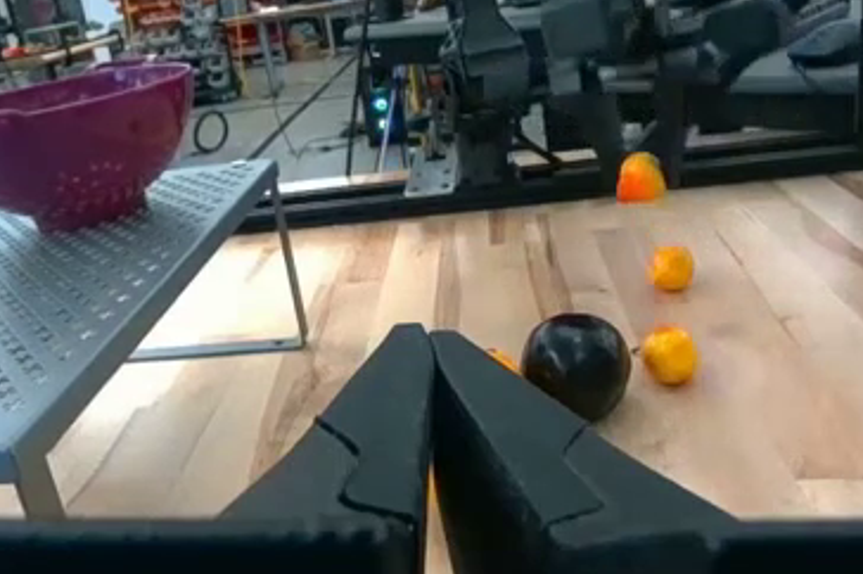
Operator: Does the dark ball seen at (574, 361) lie left or right of the jaws?
Robot: right
Operator: Does the purple bowl seen at (58, 148) lie left or right of the jaws?
Robot: left
Operator: If the end effector travels 48 cm straight along where it's pointed, does it stop short of the purple bowl seen at (58, 148)? Write 1 for yes and 0 for no.
Robot: 0
Operator: How far is the dark ball seen at (574, 361) beyond where the jaws currently end, along the gripper axis? Measure in centimetres.
Robot: 25.8 cm
Operator: To center the gripper's aim on the dark ball seen at (574, 361), which vertical direction in the camera picture?
Robot: down
